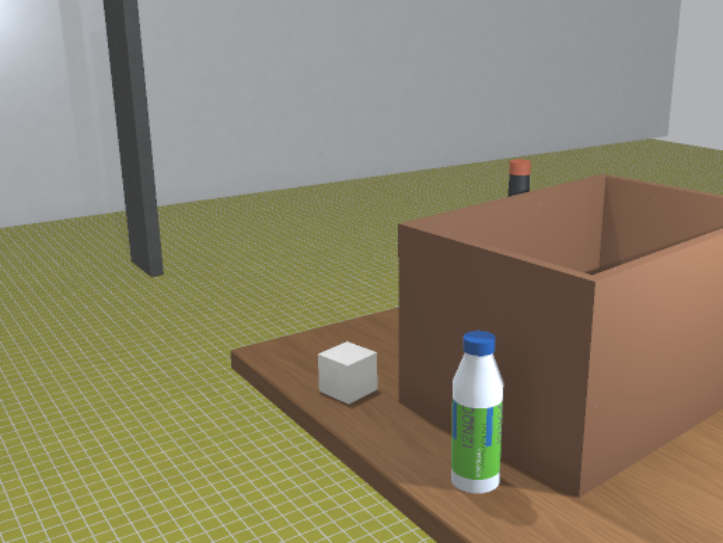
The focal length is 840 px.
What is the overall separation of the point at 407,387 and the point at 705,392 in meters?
0.33

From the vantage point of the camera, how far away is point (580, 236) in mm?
1130

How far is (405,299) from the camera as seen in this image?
942 mm

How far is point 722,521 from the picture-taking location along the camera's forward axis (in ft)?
2.51

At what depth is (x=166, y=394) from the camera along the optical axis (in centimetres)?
237.4

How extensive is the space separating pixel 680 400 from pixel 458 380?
270 mm

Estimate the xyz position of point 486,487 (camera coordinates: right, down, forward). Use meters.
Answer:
(0.122, 0.210, 0.814)

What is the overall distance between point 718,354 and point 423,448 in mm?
344

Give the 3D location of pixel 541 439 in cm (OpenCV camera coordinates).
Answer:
(17.8, 16.6, 82.5)

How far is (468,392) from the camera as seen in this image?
2.566 ft

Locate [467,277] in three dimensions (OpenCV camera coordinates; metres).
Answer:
(0.109, 0.006, 0.857)

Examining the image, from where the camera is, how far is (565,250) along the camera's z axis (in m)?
1.11

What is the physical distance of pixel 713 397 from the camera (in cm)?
94.3

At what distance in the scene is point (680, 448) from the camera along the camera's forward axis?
0.89 m

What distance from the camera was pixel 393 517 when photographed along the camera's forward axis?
5.933 ft

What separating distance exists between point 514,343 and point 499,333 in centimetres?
2.1
